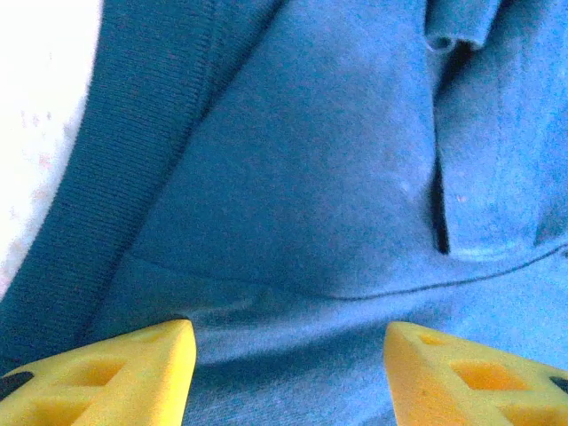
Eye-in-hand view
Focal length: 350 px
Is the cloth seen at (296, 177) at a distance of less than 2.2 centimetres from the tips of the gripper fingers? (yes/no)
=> no
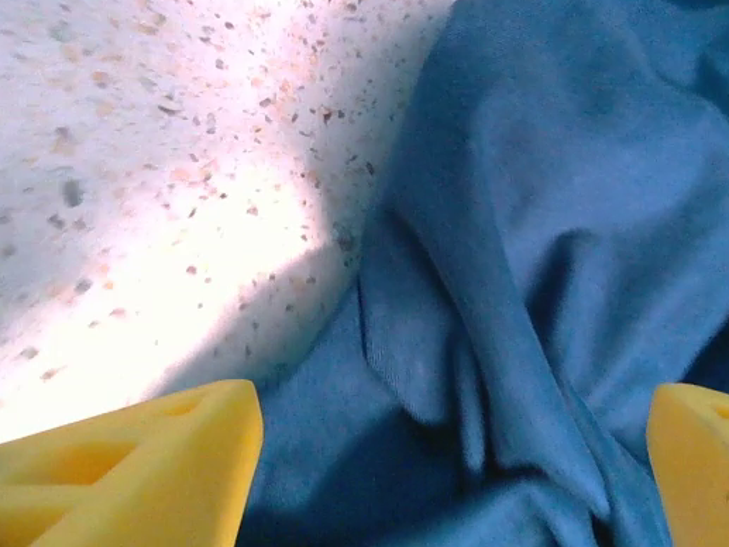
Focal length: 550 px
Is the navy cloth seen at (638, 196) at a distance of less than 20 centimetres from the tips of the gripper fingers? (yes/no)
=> yes
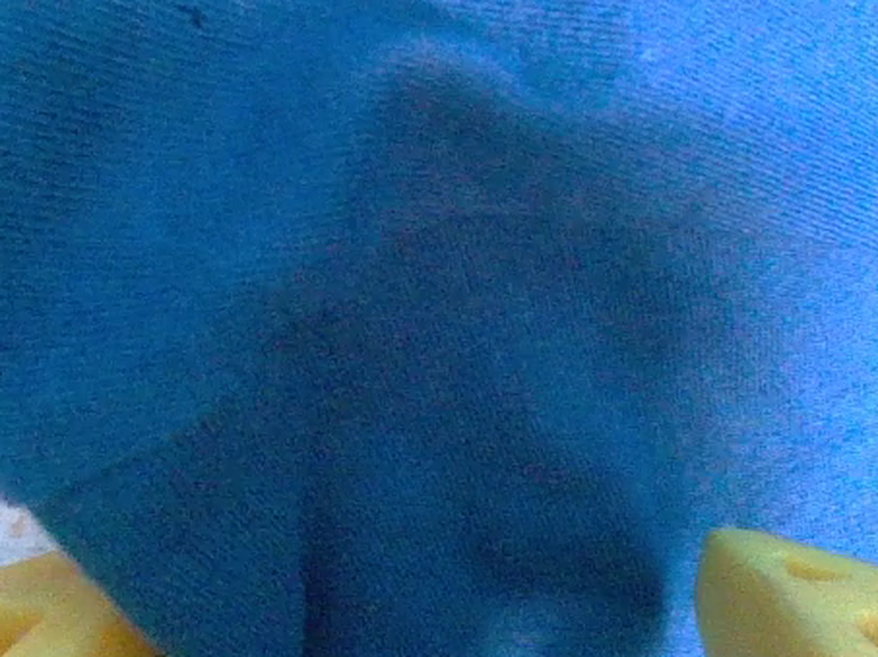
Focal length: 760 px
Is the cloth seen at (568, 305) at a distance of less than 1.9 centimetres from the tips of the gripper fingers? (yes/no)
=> no
